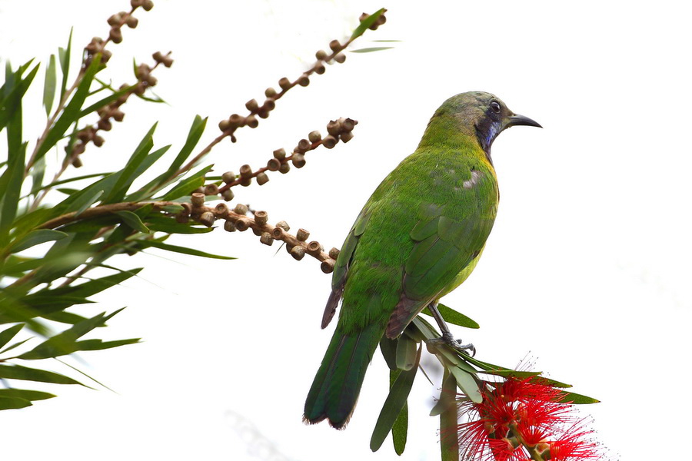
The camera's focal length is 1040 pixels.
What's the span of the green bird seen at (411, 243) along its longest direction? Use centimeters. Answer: It comes to about 18.7 cm.
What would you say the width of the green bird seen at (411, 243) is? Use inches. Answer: It measures about 2.4 in.
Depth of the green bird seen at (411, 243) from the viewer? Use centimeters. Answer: It's roughly 50.9 cm from the lens.
